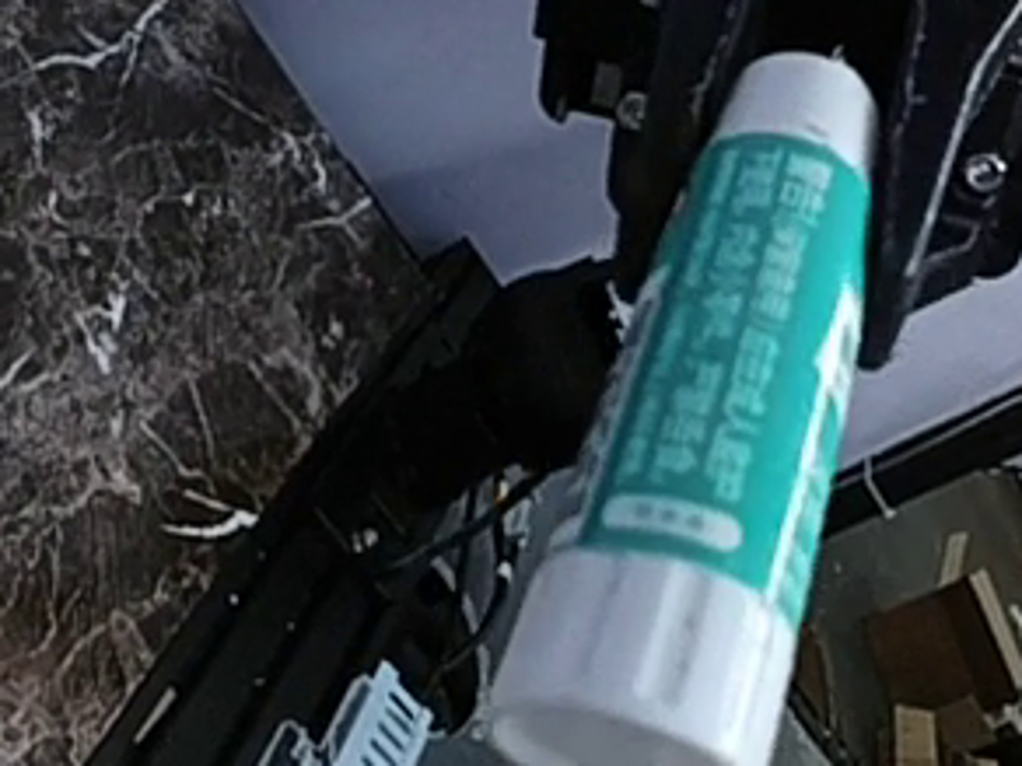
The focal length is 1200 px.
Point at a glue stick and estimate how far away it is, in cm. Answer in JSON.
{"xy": [649, 655], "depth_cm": 8.9}
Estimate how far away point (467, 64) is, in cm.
76.3
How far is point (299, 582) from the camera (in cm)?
51.3
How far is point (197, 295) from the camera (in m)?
0.543
